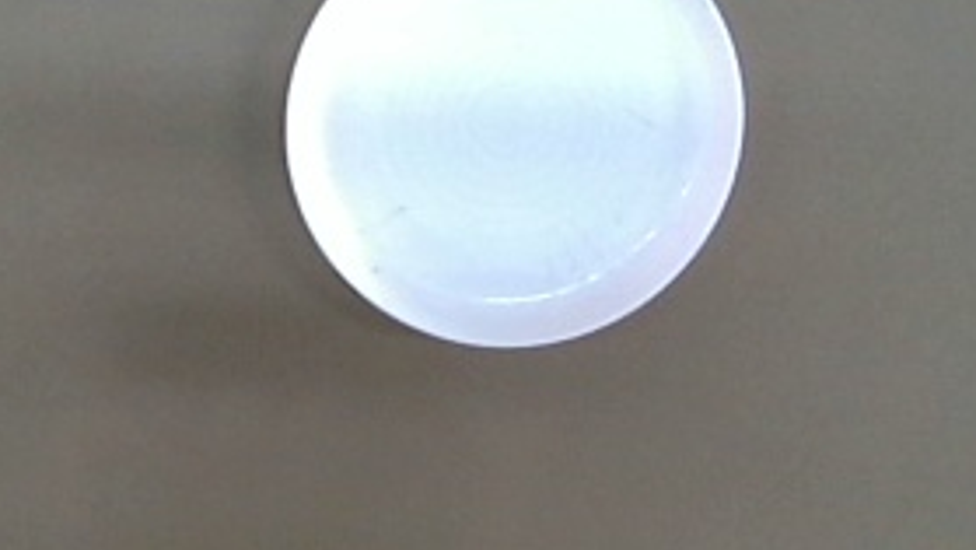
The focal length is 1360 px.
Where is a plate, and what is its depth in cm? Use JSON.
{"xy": [512, 110], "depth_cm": 56.2}
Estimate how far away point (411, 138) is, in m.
0.564
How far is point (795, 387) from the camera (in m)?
0.594
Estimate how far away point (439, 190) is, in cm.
56.9
